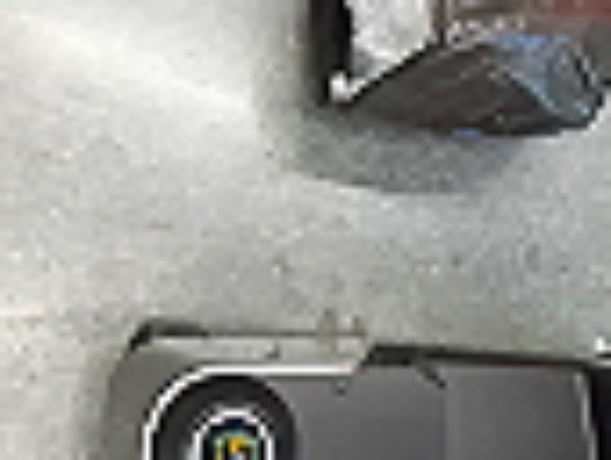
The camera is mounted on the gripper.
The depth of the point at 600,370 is 618 millimeters.
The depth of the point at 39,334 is 702 millimeters.
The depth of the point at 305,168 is 795 millimeters.
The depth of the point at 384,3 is 628 millimeters.
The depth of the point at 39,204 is 713 millimeters.
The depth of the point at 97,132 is 738 millimeters.
